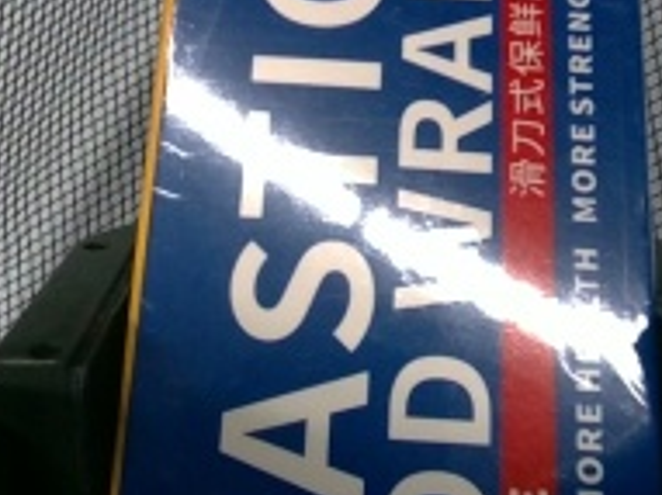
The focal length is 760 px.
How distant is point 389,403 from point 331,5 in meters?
0.044

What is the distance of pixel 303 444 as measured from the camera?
0.246ft

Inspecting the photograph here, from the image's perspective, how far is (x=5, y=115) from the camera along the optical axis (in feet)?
0.741

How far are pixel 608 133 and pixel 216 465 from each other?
2.11 inches

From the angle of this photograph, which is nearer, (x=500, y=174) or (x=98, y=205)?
(x=500, y=174)

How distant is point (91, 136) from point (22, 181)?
0.084 ft

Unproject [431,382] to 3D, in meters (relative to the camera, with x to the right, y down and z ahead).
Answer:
(0.010, 0.013, 0.076)

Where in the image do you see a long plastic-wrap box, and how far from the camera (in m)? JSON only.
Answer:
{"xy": [396, 289], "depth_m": 0.078}

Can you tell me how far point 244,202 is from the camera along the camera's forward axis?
80 millimetres

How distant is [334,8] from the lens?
0.278 ft

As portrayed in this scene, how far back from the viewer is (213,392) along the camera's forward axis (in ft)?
0.249

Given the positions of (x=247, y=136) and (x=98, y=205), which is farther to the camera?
(x=98, y=205)

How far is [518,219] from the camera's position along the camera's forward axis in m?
0.080

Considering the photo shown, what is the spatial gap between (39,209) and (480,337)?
17.8 cm

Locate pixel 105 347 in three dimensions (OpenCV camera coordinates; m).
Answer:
(-0.023, 0.010, 0.076)

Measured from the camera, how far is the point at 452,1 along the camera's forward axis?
85 millimetres

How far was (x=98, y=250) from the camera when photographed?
0.092 metres
